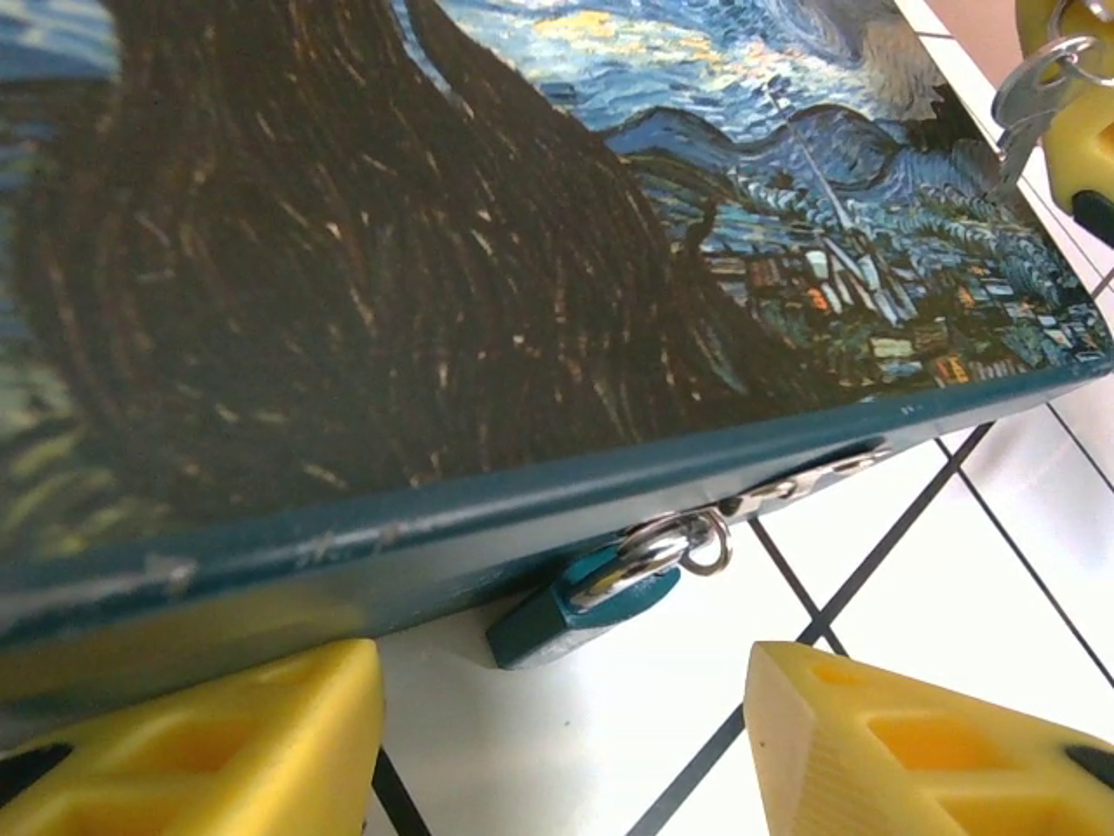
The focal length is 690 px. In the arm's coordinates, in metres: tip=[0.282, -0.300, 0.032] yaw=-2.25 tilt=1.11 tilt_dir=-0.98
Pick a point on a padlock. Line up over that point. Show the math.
Padlock: at (582, 612)
Going straight down, the gripper lands at: (488, 701)
Error right in the picture ≈ 0.003 m
Error up in the picture ≈ 0.009 m
Picture right, in the arm's axes = (cos(yaw), sin(yaw)) = (cos(-2.25), sin(-2.25)) = (-0.628, -0.778)
Picture up, in the arm's axes = (-sin(yaw), cos(yaw)) = (0.778, -0.628)
Move = error right × picture right + error up × picture up = 0.003 × (-0.628, -0.778) + 0.009 × (0.778, -0.628) = (0.005, -0.008) m
Goal = tip + move = (0.282, -0.300) + (0.005, -0.008) = (0.287, -0.308) m
Distance to move = √(0.005² + (-0.008)²) = 0.009 m
Lined up before the move (within 0.02 m)? 0.009 < 0.02, so yes
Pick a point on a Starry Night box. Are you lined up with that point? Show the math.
Starry Night box: at (523, 260)
Going straight down, the gripper lands at: (488, 701)
Error right in the picture ≈ -0.035 m, ignoring height (the point only appears right of the landing spot because of the viewpoint)
Error up in the picture ≈ 0.016 m
Picture right, in the arm's axes = (cos(yaw), sin(yaw)) = (cos(-2.25), sin(-2.25)) = (-0.628, -0.778)
Picture up, in the arm's axes = (-sin(yaw), cos(yaw)) = (0.778, -0.628)
Move = error right × picture right + error up × picture up = -0.035 × (-0.628, -0.778) + 0.016 × (0.778, -0.628) = (0.034, 0.017) m
Goal = tip + move = (0.282, -0.300) + (0.034, 0.017) = (0.316, -0.283) m
Distance to move = √(0.034² + 0.017²) = 0.038 m
Lined up (within 0.02 m)? 0.038 ≥ 0.02, so no
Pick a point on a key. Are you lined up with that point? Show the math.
Key: at (1031, 86)
Going straight down, the gripper lands at: (488, 701)
Error right in the picture ≈ 0.042 m
Error up in the picture ≈ 0.076 m
Picture right, in the arm's axes = (cos(yaw), sin(yaw)) = (cos(-2.25), sin(-2.25)) = (-0.628, -0.778)
Picture up, in the arm's axes = (-sin(yaw), cos(yaw)) = (0.778, -0.628)
Move = error right × picture right + error up × picture up = 0.042 × (-0.628, -0.778) + 0.076 × (0.778, -0.628) = (0.033, -0.080) m
Goal = tip + move = (0.282, -0.300) + (0.033, -0.080) = (0.315, -0.380) m
Distance to move = √(0.033² + (-0.080)²) = 0.087 m
Lined up (within 0.02 m)? 0.087 ≥ 0.02, so no
